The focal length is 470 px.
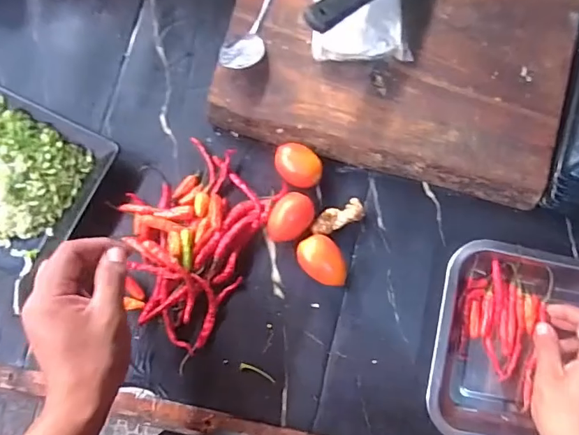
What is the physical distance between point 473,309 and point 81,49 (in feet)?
1.692

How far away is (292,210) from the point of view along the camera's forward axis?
487 millimetres

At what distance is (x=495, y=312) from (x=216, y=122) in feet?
1.185

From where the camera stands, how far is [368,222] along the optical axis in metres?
0.518

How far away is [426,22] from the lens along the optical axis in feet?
1.687

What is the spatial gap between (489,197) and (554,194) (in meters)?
0.068

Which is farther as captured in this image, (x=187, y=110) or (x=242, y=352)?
(x=187, y=110)

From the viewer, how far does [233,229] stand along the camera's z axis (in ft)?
1.628

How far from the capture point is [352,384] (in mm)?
482

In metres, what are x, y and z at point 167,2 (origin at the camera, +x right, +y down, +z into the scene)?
(-0.135, -0.244, 0.571)

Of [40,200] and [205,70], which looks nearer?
[40,200]

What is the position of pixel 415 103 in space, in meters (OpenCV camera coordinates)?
(0.138, -0.122, 0.502)

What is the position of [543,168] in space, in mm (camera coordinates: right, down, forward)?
(276, -52, 487)

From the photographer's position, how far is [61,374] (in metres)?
0.368

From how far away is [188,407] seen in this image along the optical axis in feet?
1.585

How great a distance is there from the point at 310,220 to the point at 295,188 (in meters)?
0.040

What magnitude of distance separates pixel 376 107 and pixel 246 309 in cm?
25.7

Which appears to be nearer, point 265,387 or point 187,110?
point 265,387

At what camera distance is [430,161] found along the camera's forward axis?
492 mm

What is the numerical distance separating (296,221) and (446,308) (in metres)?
0.179

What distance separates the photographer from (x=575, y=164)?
47.1 cm
